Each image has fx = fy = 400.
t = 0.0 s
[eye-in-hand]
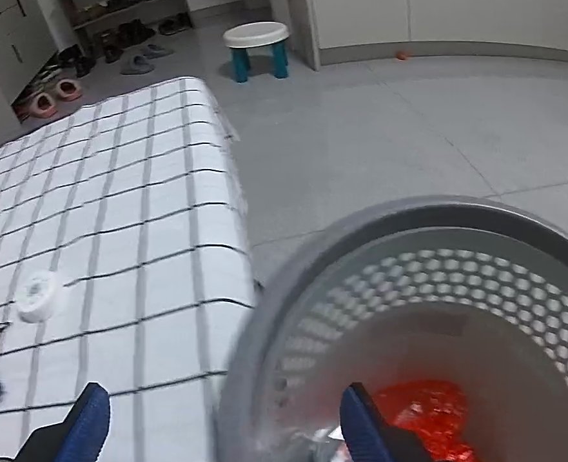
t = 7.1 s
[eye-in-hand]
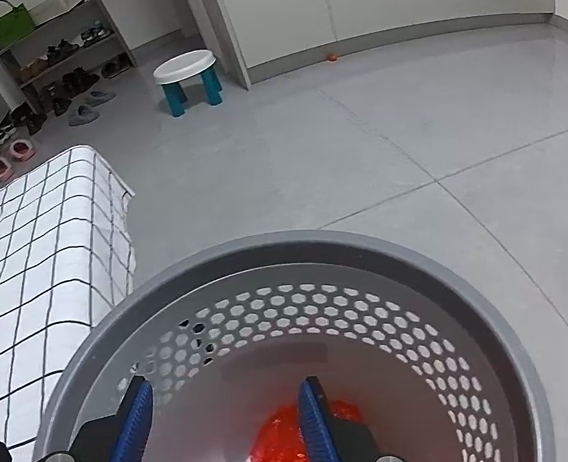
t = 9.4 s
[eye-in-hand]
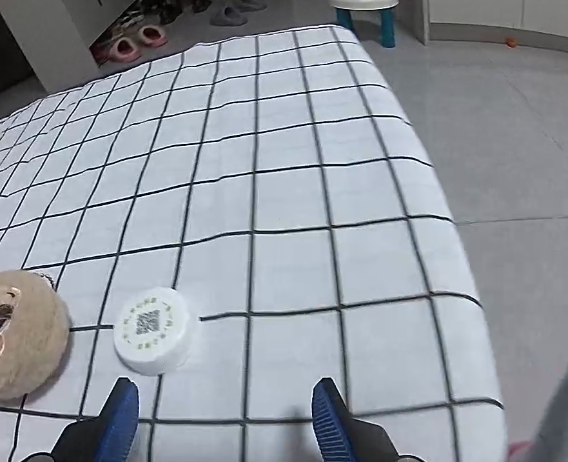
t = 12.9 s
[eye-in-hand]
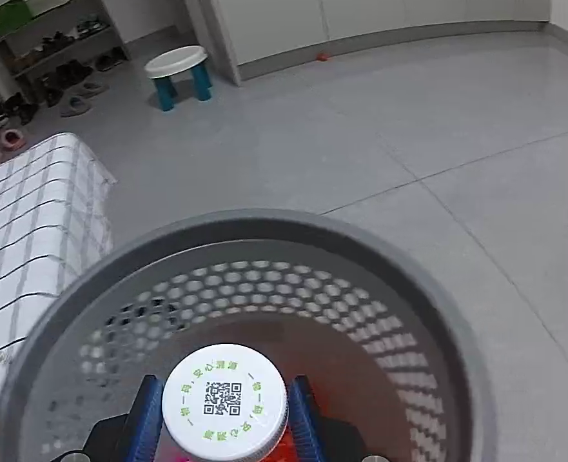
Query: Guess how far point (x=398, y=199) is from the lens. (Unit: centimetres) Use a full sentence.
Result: Relative to the camera, point (x=398, y=199) sits at a depth of 93.6 centimeters.
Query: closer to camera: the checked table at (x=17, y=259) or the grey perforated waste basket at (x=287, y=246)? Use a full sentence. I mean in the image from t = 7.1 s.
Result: Of the checked table at (x=17, y=259) and the grey perforated waste basket at (x=287, y=246), the camera is closer to the grey perforated waste basket.
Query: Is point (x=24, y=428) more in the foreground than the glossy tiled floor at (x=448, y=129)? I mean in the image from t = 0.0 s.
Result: yes
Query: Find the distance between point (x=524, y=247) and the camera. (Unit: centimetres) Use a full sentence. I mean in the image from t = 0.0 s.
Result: Point (x=524, y=247) appears at a camera distance of 23.1 centimeters.
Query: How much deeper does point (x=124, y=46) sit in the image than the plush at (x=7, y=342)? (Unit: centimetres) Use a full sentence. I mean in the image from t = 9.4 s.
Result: Subtracting the depth of the plush at (x=7, y=342) from that of point (x=124, y=46) gives 165.6 centimeters.
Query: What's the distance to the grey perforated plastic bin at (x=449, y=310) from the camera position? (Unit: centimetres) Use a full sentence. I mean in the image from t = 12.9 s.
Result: The depth at the grey perforated plastic bin at (x=449, y=310) is 18.1 centimeters.
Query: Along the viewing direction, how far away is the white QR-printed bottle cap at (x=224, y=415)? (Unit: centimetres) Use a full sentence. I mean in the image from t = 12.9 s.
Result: The white QR-printed bottle cap at (x=224, y=415) sits 10.3 centimeters from the camera.
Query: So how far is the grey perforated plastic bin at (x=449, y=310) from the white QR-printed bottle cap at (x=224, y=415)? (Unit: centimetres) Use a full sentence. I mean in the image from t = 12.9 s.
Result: Between the grey perforated plastic bin at (x=449, y=310) and the white QR-printed bottle cap at (x=224, y=415), the distance is 12.7 centimeters.
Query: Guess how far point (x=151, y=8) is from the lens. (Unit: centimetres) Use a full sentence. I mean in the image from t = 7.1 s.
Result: The estimated depth of point (x=151, y=8) from the camera is 247.7 centimeters.
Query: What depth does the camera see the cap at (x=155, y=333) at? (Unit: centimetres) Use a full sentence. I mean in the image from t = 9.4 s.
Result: The camera is separated from the cap at (x=155, y=333) by 15.5 centimeters.
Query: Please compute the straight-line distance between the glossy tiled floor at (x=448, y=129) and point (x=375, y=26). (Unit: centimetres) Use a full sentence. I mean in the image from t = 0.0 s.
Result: Measured point to point, the glossy tiled floor at (x=448, y=129) and point (x=375, y=26) are 61.2 centimeters apart.
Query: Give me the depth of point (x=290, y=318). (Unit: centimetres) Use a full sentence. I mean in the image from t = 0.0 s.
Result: In camera coordinates, point (x=290, y=318) has a depth of 19.7 centimeters.
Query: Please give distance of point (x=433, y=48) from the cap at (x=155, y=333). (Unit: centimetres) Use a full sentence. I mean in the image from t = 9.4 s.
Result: The direct distance between point (x=433, y=48) and the cap at (x=155, y=333) works out to 151.5 centimeters.
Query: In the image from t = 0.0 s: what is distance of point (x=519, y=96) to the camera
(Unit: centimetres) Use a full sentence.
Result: Measured from the camera, point (x=519, y=96) is 133.7 centimeters away.
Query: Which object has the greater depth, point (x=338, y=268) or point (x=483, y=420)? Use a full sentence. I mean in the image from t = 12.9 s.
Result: Of point (x=338, y=268) and point (x=483, y=420), the one sitting further away is point (x=338, y=268).
